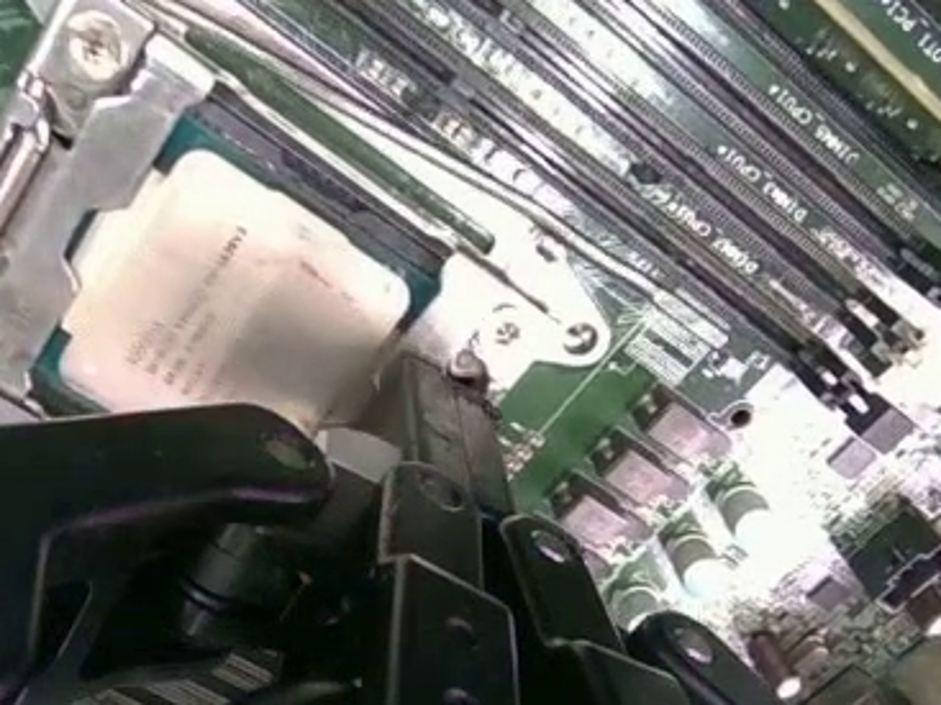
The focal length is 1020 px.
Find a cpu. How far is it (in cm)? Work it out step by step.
Position in the image: (226, 290)
Edge pixels: (90, 239), (356, 399)
Size in the image = √((356 − 90)² + (399 − 239)²) = 310 px
True size ≈ 4.5 cm
Depth = focal length × true size ÷ size in the image = 1020 × 4.5 ÷ 310 = 14.8 cm
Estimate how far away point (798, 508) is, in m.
0.180
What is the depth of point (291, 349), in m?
0.153
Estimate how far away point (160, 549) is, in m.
0.105
